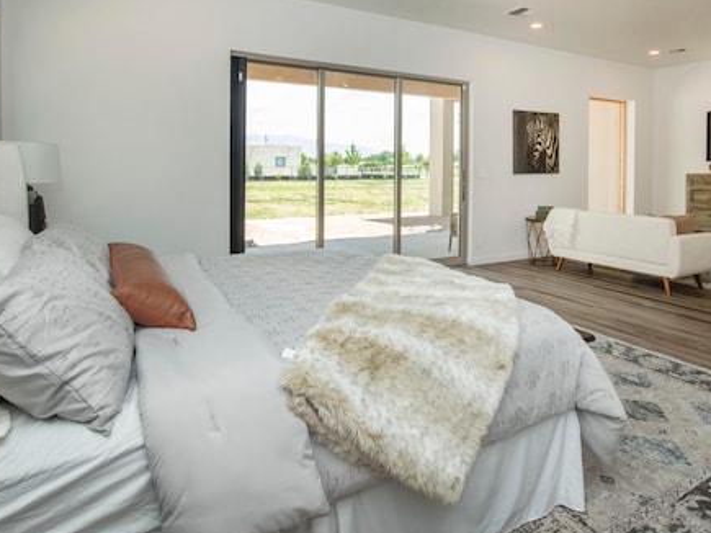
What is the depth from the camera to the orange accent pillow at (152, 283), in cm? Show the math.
Edges: (110, 242), (172, 328)
True span across the view ≈ 34.5 cm
Span in the image = √((172 − 110)² + (328 − 242)²) = 106 px
Focal length ≈ 500 px
Depth = focal length × true span / span in the image = 500 × 34.5 / 106 = 162.7 cm
